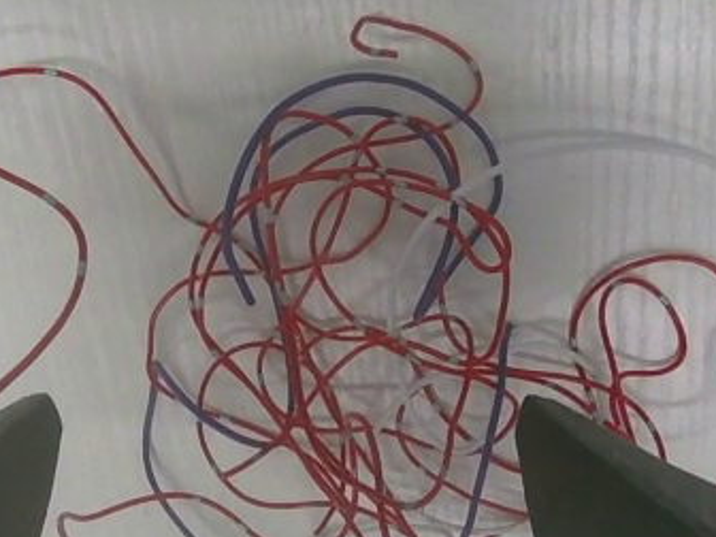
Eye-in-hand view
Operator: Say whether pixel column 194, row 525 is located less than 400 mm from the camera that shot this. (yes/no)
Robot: Yes.
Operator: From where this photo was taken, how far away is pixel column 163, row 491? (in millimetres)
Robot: 241 mm.
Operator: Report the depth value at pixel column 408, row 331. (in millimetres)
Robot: 217 mm.
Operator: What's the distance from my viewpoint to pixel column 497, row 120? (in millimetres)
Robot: 201 mm.
